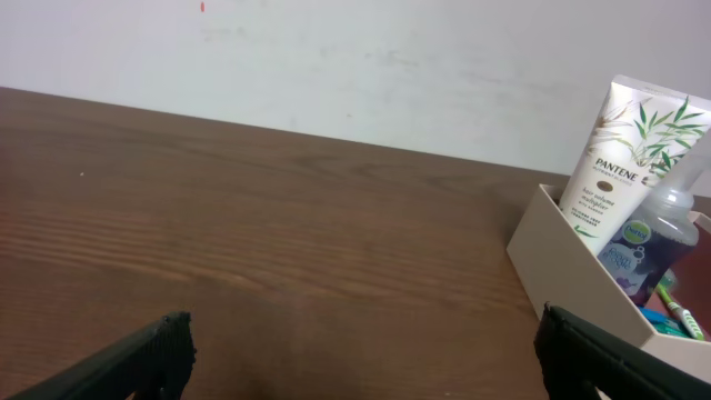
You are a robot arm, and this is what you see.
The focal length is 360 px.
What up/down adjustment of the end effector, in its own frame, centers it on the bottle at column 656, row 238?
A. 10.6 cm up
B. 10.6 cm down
B
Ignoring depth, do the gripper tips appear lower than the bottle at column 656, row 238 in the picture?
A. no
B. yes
B
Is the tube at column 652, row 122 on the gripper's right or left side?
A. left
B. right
B
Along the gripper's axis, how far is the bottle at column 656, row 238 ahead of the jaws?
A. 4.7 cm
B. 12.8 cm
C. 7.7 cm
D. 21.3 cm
D
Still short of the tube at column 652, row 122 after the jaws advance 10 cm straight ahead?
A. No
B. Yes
B
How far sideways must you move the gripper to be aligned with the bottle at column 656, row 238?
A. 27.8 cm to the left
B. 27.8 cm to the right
B
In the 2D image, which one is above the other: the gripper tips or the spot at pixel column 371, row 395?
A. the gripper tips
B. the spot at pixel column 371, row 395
A
